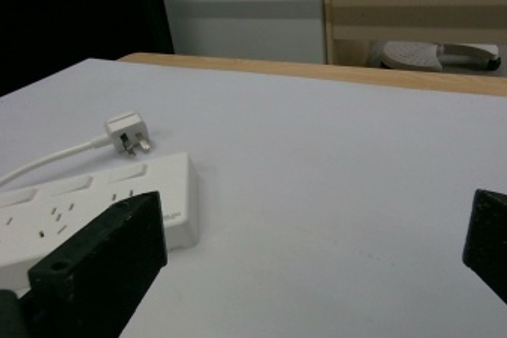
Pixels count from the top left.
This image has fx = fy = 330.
The distance of the power strip near column 21, row 222 from the plug near column 125, row 129 is about 5 inches.
As for the plug near column 125, row 129 and the power strip, the farther away is the plug.
